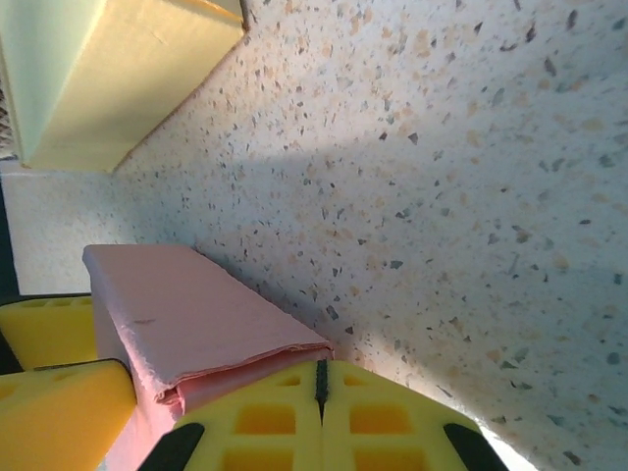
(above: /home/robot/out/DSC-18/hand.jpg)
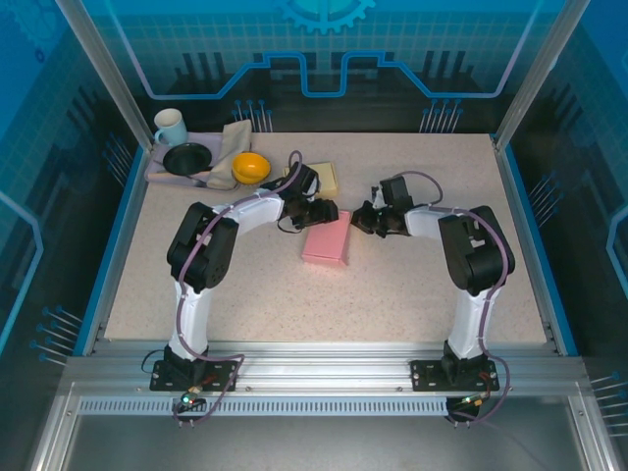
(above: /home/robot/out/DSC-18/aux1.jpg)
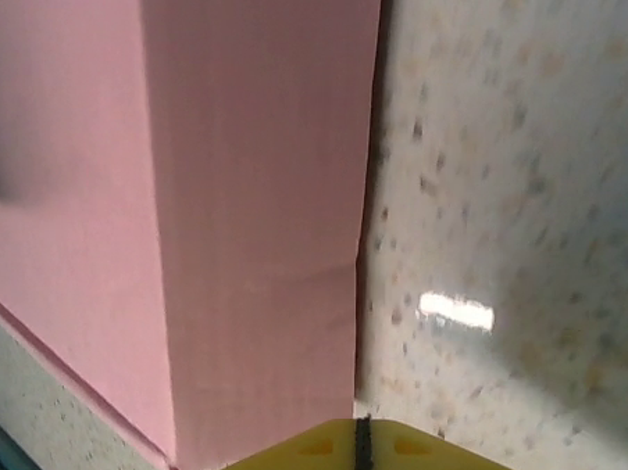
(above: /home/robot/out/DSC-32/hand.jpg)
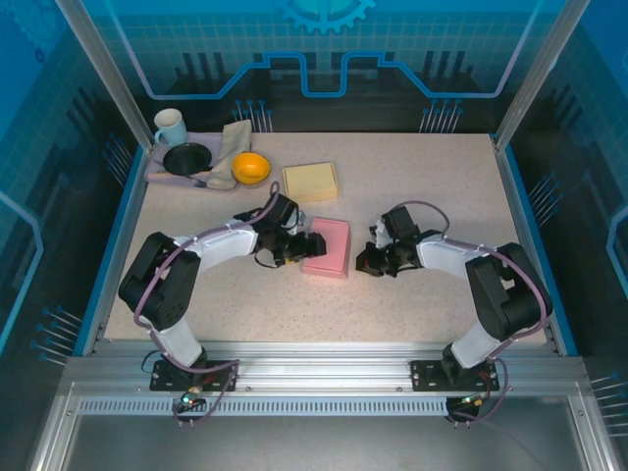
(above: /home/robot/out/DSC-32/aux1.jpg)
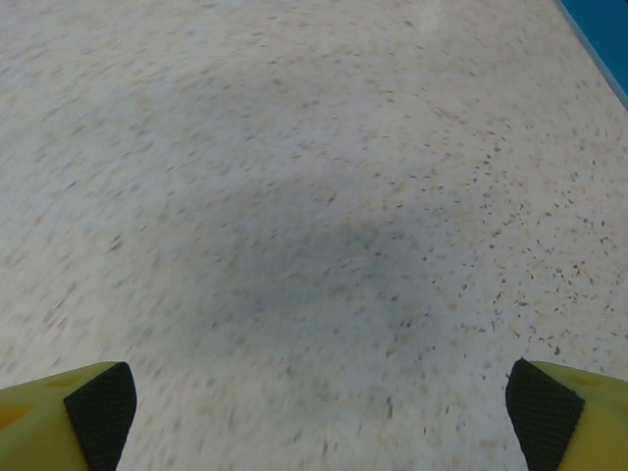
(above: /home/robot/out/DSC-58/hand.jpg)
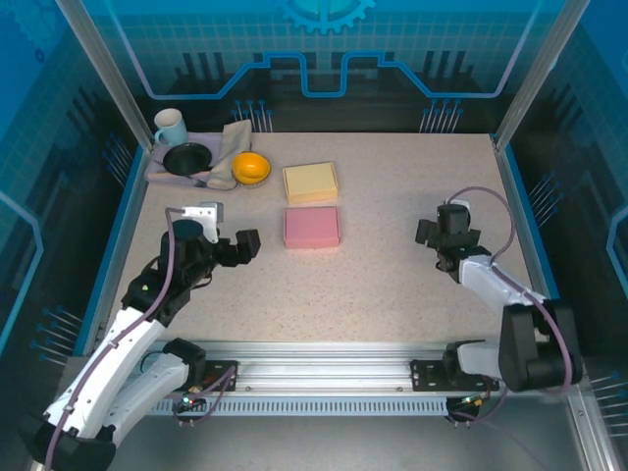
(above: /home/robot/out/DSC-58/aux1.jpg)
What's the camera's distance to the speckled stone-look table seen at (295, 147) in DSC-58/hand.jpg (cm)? 21.7 cm
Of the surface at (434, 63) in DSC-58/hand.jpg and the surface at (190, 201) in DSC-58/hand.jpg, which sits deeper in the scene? The surface at (434, 63) in DSC-58/hand.jpg
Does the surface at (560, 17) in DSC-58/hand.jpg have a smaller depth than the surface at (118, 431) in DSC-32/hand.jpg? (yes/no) No
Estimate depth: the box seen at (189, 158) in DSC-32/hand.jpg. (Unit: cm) 8.4 cm
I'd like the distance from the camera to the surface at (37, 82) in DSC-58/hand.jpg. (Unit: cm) 22.6 cm
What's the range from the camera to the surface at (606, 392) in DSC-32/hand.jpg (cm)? 8.6 cm
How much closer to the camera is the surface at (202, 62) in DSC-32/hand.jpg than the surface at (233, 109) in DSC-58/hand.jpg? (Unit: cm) 14.6 cm
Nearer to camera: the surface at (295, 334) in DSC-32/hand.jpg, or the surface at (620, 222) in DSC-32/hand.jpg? The surface at (620, 222) in DSC-32/hand.jpg
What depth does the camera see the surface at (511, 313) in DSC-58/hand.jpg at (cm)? 18.8 cm
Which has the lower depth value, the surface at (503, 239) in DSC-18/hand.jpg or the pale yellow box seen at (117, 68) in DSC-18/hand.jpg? The surface at (503, 239) in DSC-18/hand.jpg
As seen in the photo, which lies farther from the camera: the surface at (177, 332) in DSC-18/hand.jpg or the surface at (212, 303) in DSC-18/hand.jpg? The surface at (212, 303) in DSC-18/hand.jpg
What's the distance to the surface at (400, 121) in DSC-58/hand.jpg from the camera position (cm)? 22.8 cm
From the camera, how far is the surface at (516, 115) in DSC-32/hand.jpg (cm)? 8.5 cm
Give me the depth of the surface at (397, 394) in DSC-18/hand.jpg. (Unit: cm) 7.1 cm
